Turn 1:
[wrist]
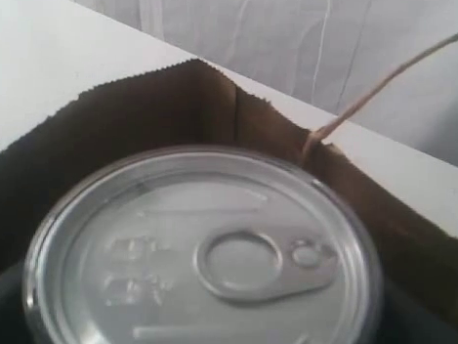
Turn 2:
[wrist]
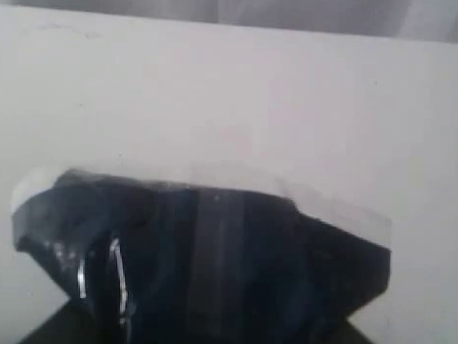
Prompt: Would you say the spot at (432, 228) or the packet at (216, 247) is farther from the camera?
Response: the spot at (432, 228)

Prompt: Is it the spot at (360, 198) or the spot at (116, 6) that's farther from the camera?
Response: the spot at (116, 6)

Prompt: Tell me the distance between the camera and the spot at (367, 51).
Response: 21.9 in

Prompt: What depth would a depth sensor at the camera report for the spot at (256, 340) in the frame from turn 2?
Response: 3.1 in

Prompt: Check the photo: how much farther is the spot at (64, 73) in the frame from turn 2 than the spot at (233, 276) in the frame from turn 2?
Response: 17.5 in

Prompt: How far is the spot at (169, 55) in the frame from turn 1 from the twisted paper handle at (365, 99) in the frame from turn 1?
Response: 11.1 in

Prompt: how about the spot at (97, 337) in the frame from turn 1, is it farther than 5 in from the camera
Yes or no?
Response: no

